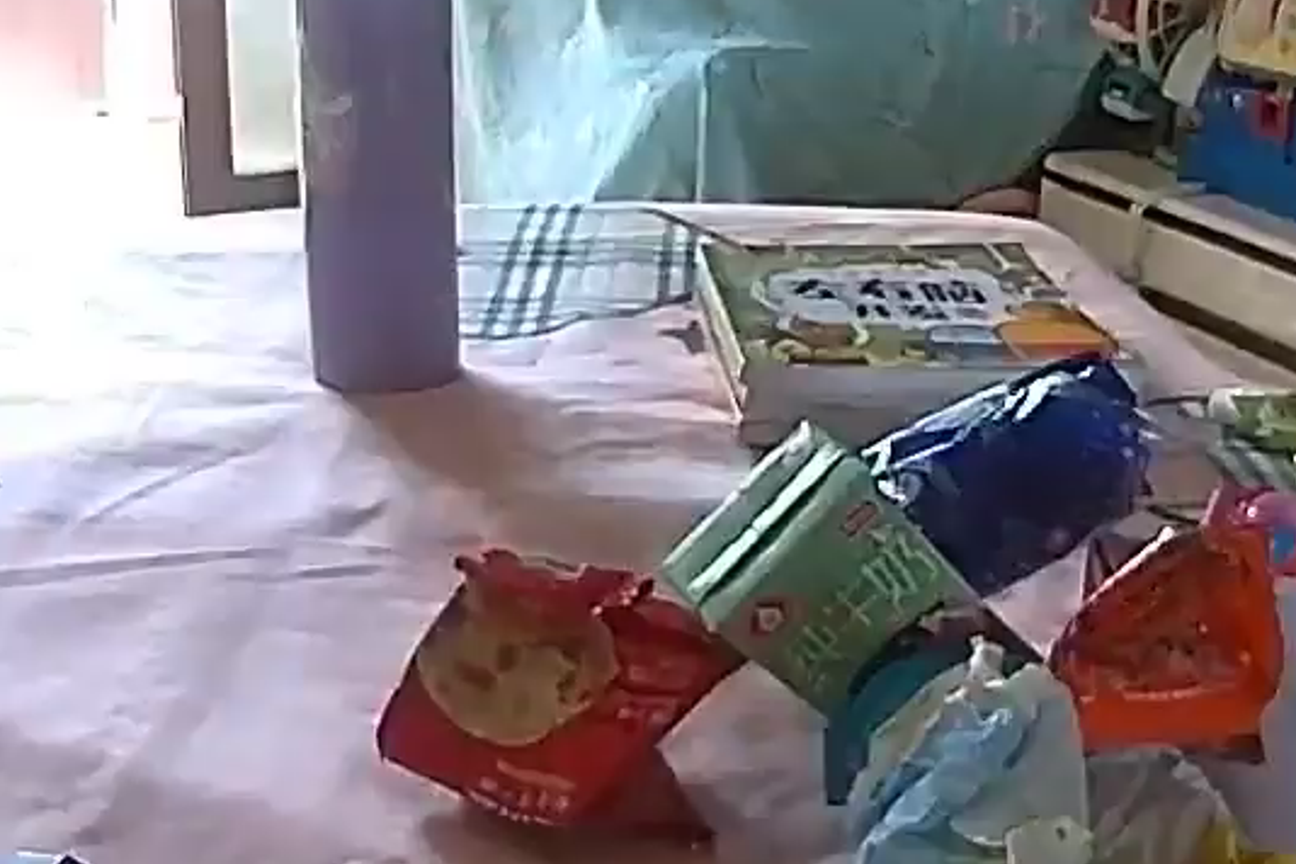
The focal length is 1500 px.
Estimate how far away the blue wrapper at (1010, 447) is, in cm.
38.9
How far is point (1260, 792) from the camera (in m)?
0.311
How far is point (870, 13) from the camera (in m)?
1.833
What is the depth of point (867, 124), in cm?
181.0
